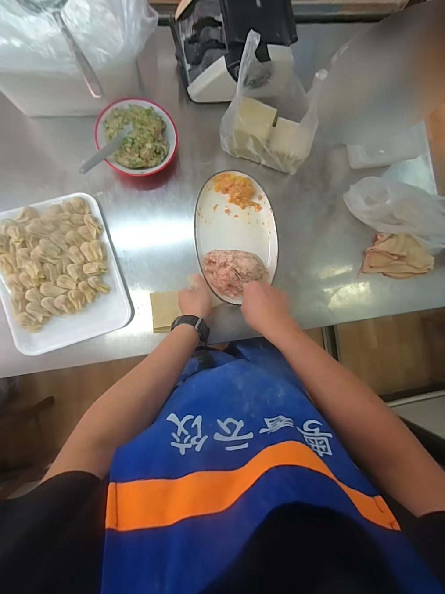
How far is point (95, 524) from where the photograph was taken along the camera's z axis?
190mm

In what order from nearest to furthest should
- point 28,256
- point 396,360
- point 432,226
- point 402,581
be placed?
point 402,581 < point 28,256 < point 432,226 < point 396,360

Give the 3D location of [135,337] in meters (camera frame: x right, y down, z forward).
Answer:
(-0.205, 0.095, 0.611)

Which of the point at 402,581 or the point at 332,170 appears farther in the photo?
the point at 332,170

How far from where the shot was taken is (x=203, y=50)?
0.587 meters

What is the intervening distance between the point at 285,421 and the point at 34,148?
0.794 m

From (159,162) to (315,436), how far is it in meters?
0.604

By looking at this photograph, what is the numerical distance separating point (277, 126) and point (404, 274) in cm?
49.3

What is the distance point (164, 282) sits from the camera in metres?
0.634

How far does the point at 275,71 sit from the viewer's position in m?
0.560

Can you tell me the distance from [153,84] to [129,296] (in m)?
0.754

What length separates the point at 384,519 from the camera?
218 mm

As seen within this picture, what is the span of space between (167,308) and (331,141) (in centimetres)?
60.7

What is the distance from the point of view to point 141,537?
0.600 feet

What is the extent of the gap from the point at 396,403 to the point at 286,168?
1.804 m

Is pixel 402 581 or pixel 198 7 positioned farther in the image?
pixel 198 7

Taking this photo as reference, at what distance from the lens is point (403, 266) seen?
68.5 cm

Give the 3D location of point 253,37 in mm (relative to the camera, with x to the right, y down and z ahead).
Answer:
(50, -417, 417)

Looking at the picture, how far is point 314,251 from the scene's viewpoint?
68.8cm

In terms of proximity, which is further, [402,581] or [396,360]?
[396,360]

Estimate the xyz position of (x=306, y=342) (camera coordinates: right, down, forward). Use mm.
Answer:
(130, 71, 400)

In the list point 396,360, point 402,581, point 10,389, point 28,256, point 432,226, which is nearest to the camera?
point 402,581

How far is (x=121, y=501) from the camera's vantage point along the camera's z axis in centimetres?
20.8
